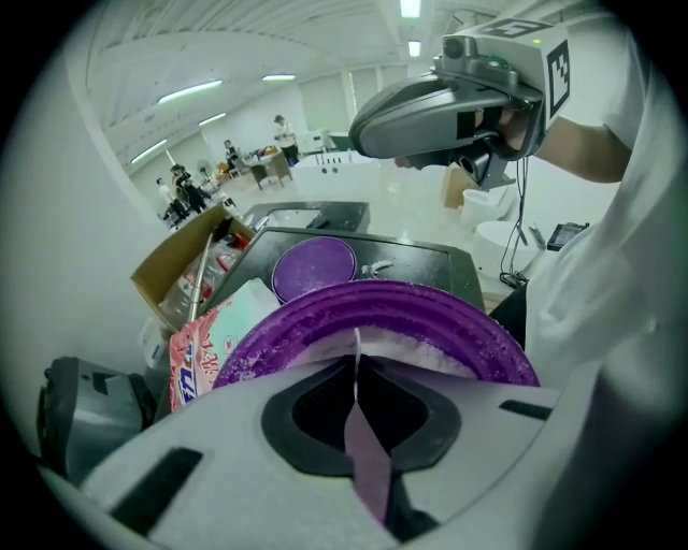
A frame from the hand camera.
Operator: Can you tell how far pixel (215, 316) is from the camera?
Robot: 19.4 cm
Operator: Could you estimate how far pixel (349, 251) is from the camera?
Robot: 31.6 cm
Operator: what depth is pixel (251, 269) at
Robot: 34.4 cm
